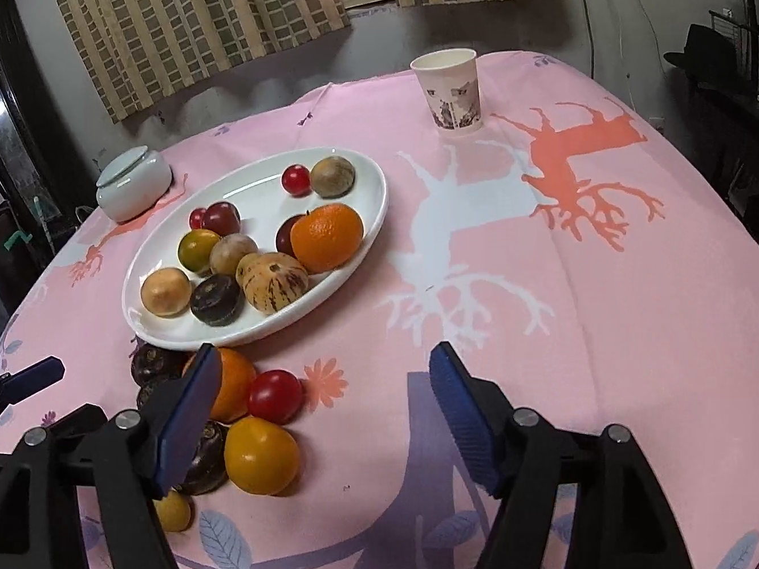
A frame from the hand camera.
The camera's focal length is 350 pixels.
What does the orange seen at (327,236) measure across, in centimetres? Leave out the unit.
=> 4.5
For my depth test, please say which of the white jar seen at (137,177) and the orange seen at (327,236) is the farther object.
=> white jar
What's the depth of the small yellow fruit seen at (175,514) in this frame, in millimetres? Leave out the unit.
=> 138
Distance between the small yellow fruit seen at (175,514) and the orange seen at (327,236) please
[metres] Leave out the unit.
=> 0.182
